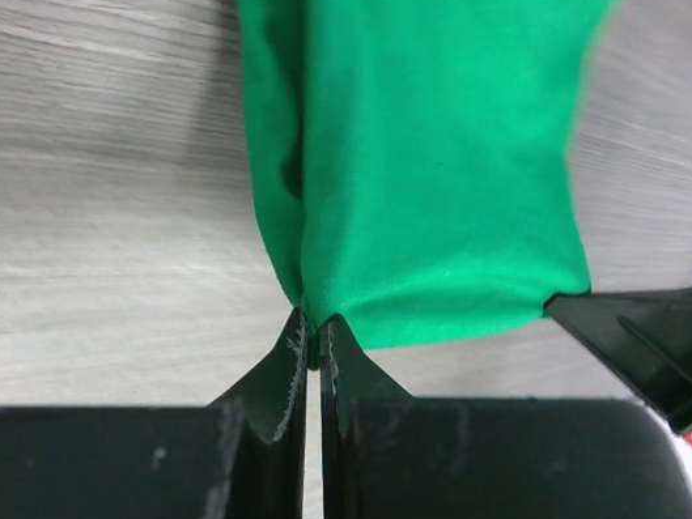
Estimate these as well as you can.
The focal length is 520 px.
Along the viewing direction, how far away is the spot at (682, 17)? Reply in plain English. The spot at (682, 17) appears at a camera distance of 0.370 m.
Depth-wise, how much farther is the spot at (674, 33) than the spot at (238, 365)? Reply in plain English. The additional distance from the camera to the spot at (674, 33), beyond the spot at (238, 365), is 0.129 m.
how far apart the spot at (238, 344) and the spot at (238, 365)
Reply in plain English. From the spot at (238, 344) to the spot at (238, 365) it is 0.012 m.
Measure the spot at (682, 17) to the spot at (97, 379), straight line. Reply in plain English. As the crow flies, the spot at (682, 17) to the spot at (97, 379) is 0.439 m.
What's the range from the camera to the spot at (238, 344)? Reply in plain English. The spot at (238, 344) sits 0.238 m from the camera.
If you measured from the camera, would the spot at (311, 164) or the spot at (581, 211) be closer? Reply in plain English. When the spot at (311, 164) and the spot at (581, 211) are compared by distance to the camera, the closer is the spot at (311, 164).
